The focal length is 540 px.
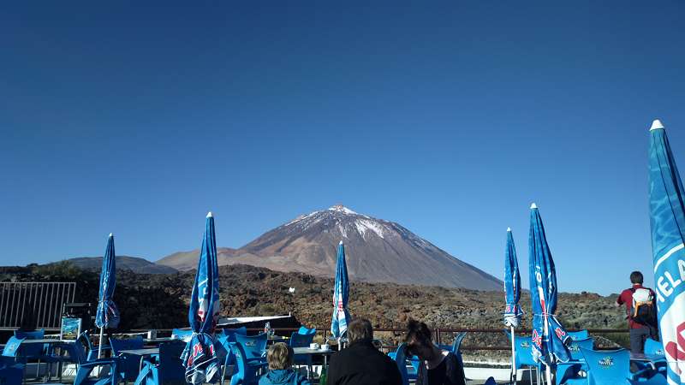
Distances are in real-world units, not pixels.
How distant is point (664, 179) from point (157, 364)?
4.87m

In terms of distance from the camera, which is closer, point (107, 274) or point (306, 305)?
point (107, 274)

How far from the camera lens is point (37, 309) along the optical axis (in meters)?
15.8

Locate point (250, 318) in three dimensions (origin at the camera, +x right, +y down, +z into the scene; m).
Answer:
(-3.61, 4.95, 21.06)

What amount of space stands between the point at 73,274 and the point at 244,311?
14.1 m

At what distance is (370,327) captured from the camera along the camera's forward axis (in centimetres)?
301

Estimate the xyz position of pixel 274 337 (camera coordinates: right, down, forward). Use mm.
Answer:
(-1304, 2781, 10305)

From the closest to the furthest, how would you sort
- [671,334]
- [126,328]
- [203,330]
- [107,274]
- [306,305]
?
[671,334], [203,330], [107,274], [126,328], [306,305]

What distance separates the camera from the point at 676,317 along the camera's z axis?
8.85ft

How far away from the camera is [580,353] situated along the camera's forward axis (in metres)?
6.63

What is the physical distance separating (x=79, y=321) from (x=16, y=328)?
1.30 meters

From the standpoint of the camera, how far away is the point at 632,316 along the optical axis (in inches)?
256

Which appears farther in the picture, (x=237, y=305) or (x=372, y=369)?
(x=237, y=305)

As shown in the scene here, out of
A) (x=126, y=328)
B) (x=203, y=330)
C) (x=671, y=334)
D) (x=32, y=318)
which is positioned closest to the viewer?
(x=671, y=334)

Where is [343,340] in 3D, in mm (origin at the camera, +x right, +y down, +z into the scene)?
(21, 2414, 8789)

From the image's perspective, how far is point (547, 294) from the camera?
17.9ft

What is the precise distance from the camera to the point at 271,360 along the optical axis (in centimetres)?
377

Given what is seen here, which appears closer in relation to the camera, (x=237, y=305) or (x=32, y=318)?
(x=32, y=318)

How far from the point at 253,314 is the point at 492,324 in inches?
539

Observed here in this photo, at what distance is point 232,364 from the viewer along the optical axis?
8.18 metres

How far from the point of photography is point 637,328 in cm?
644

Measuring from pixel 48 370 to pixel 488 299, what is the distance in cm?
3756

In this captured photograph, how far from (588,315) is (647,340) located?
2500 cm
